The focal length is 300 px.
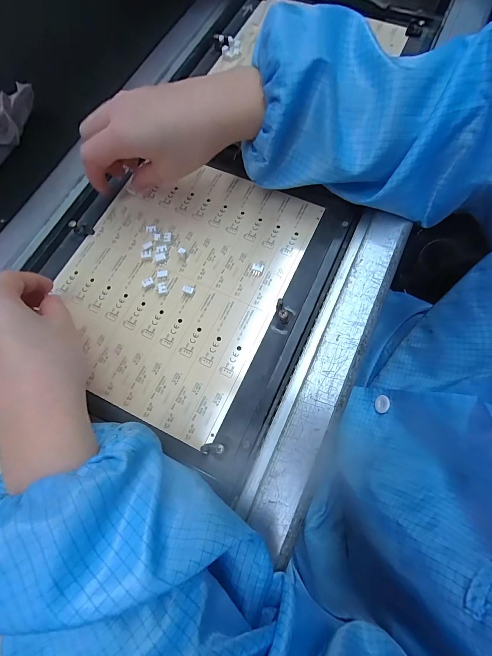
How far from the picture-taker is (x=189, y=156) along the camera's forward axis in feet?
0.84

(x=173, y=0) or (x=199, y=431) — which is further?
(x=173, y=0)

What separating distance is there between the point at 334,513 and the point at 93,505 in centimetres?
35.3

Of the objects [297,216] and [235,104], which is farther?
[297,216]

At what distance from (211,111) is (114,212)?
0.14 metres

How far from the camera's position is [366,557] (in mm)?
285

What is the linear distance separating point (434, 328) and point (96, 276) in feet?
1.13

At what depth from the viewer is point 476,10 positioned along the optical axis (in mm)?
387

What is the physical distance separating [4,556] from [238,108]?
11.93 inches

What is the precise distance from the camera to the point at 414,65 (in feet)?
0.71

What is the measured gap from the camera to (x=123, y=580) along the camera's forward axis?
0.13 m

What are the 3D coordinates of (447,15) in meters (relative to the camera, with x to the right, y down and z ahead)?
(0.270, -0.420, 0.400)

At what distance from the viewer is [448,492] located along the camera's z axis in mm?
230

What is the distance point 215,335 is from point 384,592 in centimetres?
25.1

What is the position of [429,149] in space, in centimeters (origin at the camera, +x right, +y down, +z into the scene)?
(14.8, -14.3, 23.9)

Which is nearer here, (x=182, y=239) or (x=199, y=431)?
(x=199, y=431)

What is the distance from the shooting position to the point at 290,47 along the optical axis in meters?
0.20

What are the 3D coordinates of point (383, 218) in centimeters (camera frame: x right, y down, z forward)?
(13.4, -10.7, 28.9)

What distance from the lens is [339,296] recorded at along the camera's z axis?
26.6 centimetres

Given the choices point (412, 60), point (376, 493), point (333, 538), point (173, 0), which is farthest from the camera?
point (173, 0)

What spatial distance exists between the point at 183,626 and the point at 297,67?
1.084ft

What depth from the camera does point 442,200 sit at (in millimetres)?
279

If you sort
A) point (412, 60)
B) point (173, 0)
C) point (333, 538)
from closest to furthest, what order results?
point (412, 60) → point (333, 538) → point (173, 0)
